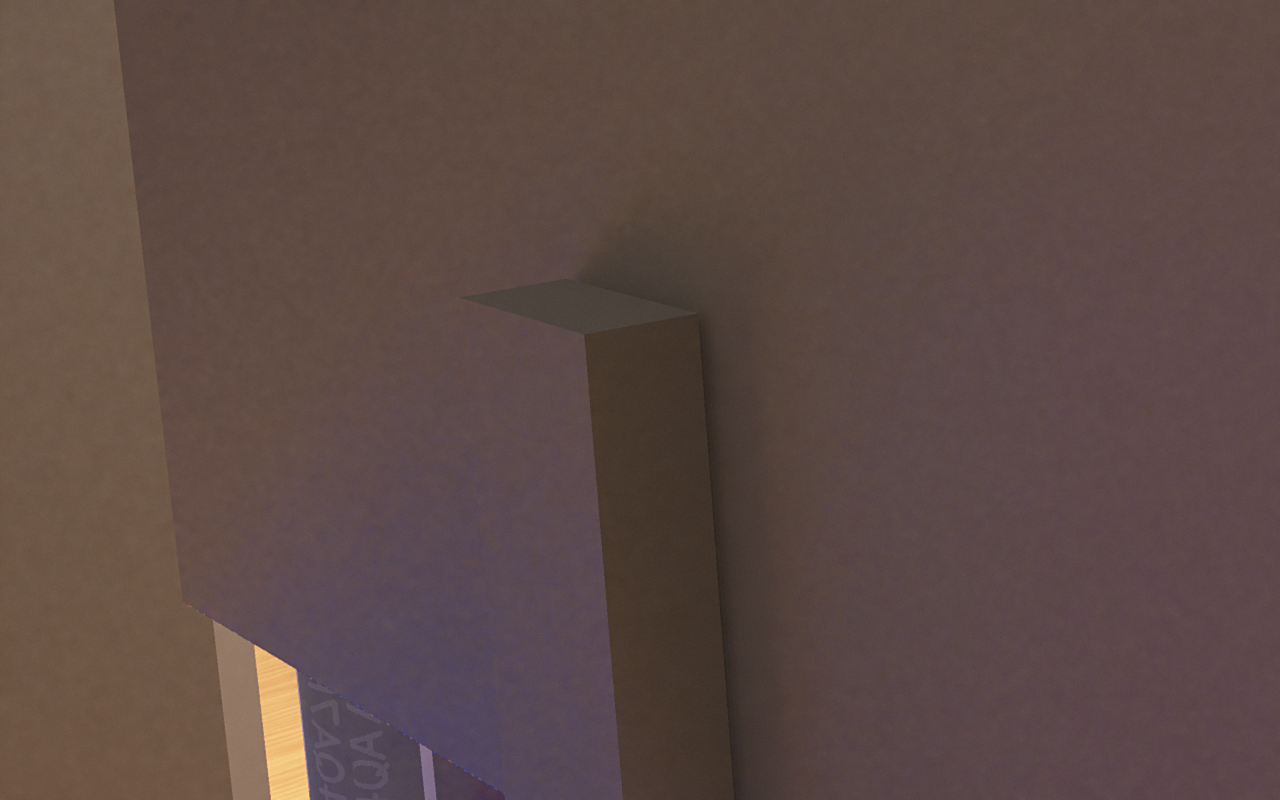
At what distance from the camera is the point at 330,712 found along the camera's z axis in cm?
99.5

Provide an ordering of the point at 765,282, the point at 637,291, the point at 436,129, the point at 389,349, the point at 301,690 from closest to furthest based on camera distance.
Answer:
the point at 765,282 → the point at 637,291 → the point at 436,129 → the point at 389,349 → the point at 301,690

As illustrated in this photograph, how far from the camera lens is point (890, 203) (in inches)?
20.92

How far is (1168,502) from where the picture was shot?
0.477 meters

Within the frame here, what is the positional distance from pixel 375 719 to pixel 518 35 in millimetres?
389

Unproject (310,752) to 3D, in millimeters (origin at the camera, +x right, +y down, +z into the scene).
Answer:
(-108, 116, 1011)

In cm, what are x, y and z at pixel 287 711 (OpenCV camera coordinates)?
(-37.3, 33.0, 325.9)

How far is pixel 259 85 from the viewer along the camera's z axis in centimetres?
78.0

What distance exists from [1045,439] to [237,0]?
34.5cm

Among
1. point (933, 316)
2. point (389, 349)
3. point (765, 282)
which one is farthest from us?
point (389, 349)

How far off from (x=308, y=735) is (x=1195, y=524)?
1.900ft

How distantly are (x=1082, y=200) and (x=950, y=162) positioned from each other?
0.036m

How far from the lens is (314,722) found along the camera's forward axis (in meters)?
1.003

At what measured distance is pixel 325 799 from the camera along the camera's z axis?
3.305ft

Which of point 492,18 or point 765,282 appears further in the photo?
point 492,18

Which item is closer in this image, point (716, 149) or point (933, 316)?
point (933, 316)

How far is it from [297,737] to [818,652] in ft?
8.653

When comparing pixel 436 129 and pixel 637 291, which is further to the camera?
pixel 436 129

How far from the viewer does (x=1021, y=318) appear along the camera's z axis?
50.3 centimetres

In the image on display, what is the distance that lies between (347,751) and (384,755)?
0.044ft

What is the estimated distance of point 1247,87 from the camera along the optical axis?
0.443 metres

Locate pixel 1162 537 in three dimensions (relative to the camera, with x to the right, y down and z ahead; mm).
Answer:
(81, 21, 480)

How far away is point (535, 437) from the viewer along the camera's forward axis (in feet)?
2.005
